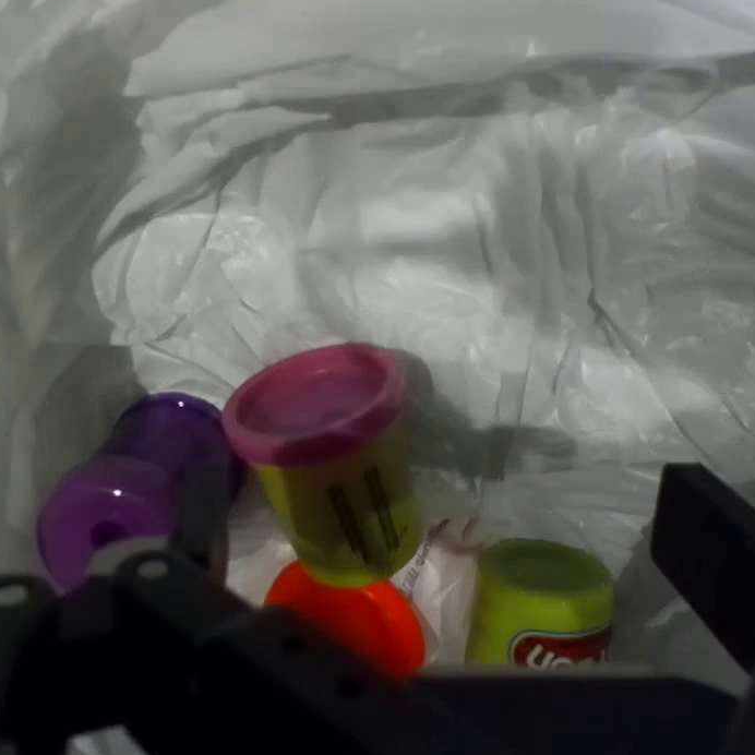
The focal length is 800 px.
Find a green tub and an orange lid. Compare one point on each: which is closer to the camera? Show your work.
Green tub: pixel (541, 603), depth ≈ 21.8 cm
Orange lid: pixel (371, 625), depth ≈ 24.1 cm
Comparison: 21.8 < 24.1
Closer: green tub
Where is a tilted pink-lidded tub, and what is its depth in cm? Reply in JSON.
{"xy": [345, 474], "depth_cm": 19.8}
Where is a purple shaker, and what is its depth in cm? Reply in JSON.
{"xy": [99, 494], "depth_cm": 20.5}
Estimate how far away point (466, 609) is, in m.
0.251
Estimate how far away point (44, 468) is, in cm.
24.5
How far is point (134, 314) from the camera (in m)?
0.241
